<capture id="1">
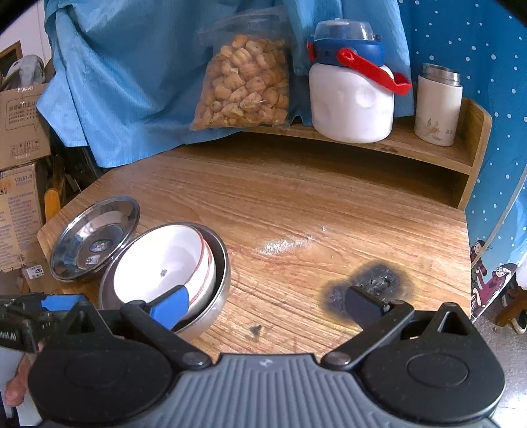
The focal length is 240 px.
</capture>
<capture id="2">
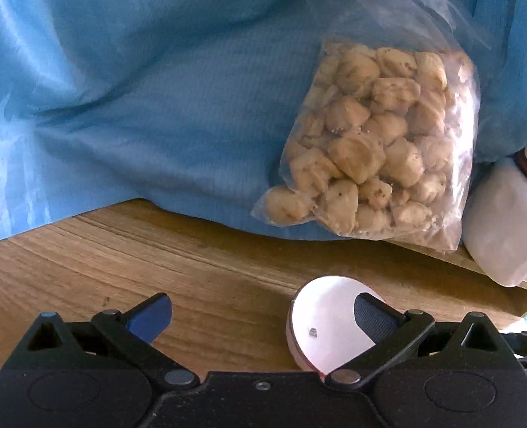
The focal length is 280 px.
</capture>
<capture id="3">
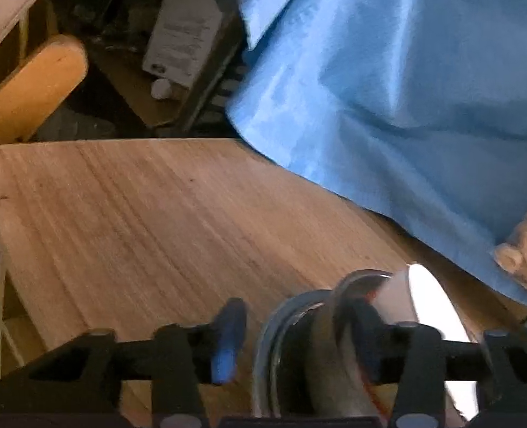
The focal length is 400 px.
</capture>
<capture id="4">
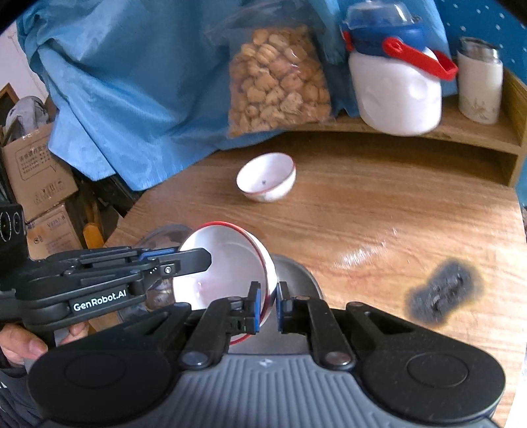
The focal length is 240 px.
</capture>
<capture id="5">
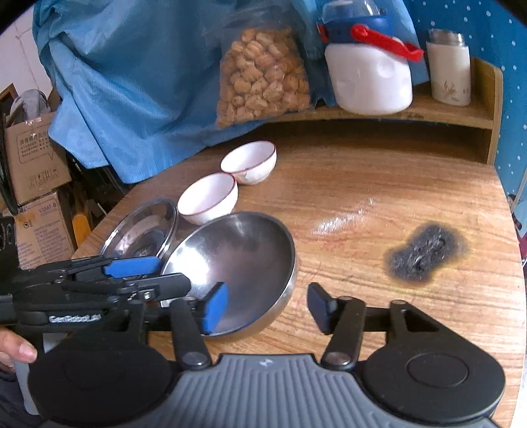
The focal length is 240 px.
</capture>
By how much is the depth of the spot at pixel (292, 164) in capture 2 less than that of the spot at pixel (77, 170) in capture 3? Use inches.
2.1 inches
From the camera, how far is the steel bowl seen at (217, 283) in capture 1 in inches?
about 6.8 inches
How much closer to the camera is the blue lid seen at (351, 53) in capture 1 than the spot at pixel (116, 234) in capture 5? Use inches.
5.4 inches
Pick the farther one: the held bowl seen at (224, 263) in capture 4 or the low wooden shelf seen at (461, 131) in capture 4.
the low wooden shelf
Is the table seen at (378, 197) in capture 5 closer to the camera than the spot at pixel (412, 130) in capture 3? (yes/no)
yes
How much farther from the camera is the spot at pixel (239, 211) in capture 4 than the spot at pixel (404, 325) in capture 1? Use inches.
11.4 inches
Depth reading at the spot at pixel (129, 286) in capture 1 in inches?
about 5.9 inches
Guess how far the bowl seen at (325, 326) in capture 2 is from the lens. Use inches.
about 7.9 inches
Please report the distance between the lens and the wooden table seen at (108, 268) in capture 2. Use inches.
about 7.6 inches
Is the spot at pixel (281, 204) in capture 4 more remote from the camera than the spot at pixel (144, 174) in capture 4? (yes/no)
no
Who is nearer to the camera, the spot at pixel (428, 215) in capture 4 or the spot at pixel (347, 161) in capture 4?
the spot at pixel (428, 215) in capture 4
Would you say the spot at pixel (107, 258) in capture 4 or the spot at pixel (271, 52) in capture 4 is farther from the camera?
the spot at pixel (271, 52) in capture 4
